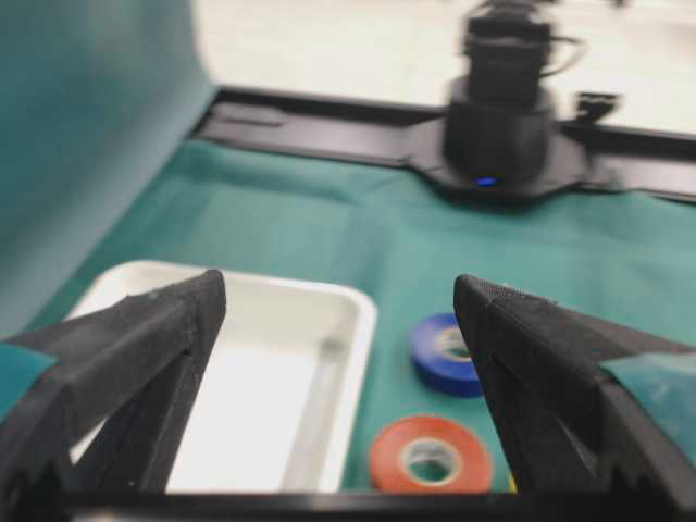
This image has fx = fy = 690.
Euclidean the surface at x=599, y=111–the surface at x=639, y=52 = 294.6 cm
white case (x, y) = x=358, y=314
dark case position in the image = not in this picture
